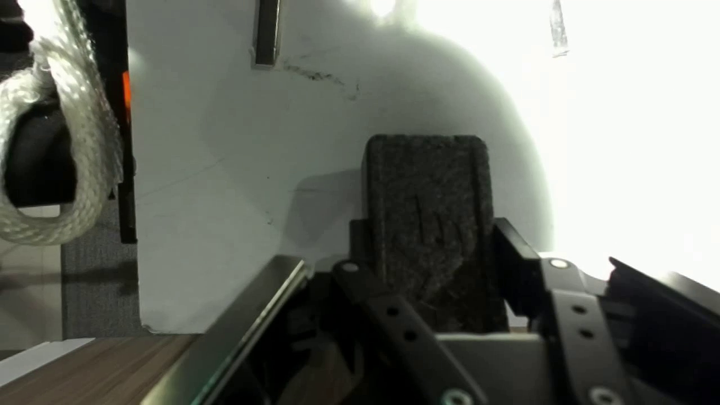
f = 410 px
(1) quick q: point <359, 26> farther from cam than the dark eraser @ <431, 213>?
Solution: yep
